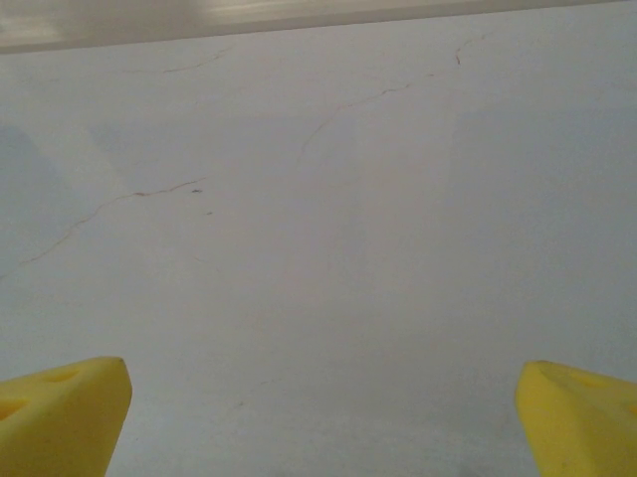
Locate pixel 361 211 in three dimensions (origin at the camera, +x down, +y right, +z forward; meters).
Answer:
(-0.015, 0.025, 0.219)

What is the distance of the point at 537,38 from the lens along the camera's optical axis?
0.301 meters

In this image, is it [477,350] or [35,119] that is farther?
[35,119]

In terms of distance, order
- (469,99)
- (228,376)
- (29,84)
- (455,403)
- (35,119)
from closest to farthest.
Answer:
(455,403)
(228,376)
(469,99)
(35,119)
(29,84)

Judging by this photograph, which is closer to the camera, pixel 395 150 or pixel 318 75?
pixel 395 150

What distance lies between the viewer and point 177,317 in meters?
0.195

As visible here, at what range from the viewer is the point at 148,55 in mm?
399

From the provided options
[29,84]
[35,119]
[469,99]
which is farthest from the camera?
[29,84]

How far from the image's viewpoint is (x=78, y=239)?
0.243 metres

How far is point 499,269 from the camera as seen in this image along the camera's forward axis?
0.183m

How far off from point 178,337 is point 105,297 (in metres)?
0.056

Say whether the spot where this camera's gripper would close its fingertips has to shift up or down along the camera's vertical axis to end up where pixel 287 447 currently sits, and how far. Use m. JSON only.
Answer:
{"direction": "down", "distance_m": 0.047}

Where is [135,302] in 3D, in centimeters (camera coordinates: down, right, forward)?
(3.4, -9.5, 20.5)

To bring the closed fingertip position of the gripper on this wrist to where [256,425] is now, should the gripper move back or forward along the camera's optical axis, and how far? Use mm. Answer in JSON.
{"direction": "forward", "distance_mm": 63}

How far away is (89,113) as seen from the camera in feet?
1.126

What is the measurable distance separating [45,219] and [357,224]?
0.693 ft

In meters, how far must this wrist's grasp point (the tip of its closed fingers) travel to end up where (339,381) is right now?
0.074

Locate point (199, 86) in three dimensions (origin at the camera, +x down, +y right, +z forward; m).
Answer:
(-0.133, -0.102, 0.340)

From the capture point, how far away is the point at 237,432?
0.156 metres

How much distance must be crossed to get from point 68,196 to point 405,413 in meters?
0.262

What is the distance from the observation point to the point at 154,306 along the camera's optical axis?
0.661 feet

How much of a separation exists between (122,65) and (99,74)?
0.025 m

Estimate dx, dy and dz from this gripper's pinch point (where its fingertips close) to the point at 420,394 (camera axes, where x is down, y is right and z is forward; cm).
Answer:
(2.8, 4.0, 6.0)

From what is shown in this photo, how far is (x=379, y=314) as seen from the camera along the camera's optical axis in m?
0.179

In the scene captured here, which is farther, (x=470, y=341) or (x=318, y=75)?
(x=318, y=75)

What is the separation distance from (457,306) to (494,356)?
0.084 feet

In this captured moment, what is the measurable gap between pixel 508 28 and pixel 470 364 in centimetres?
29.1
